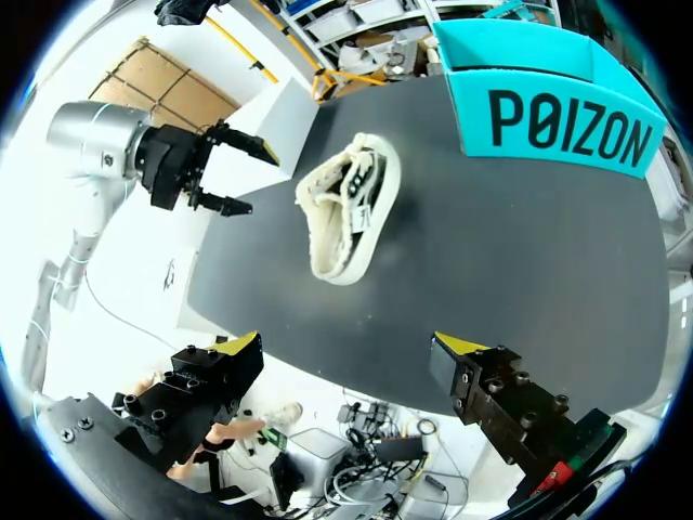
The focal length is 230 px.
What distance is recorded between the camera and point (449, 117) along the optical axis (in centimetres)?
34.6

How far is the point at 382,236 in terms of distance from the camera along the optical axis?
1.109ft

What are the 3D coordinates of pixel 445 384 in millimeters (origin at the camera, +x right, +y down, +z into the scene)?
(46, 60, 89)

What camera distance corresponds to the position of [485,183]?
279 mm

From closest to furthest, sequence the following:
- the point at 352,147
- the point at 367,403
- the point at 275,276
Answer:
the point at 352,147
the point at 275,276
the point at 367,403

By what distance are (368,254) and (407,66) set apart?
1.679 meters

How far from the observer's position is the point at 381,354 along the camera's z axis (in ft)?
0.920

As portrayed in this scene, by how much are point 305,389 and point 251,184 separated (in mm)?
1086

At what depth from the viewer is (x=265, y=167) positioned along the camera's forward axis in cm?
47.0

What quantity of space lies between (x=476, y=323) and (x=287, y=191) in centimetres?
45.6

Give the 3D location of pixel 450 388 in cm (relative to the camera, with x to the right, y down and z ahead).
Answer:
(4.6, 5.9, 8.3)

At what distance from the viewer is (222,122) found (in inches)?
8.14

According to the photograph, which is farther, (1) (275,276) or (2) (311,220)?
(1) (275,276)

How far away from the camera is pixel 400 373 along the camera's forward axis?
260 millimetres

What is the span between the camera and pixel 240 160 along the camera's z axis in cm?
45.1

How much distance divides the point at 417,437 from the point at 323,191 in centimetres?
96.6

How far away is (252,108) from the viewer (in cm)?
58.6

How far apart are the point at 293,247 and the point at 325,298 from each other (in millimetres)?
128

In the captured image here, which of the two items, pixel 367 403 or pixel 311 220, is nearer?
pixel 311 220

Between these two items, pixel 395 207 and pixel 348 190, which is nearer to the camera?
pixel 348 190

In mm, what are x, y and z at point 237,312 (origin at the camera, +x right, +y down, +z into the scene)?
(-243, 122, 453)

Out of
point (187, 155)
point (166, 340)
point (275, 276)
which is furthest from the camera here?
point (166, 340)

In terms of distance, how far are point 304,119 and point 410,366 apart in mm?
613
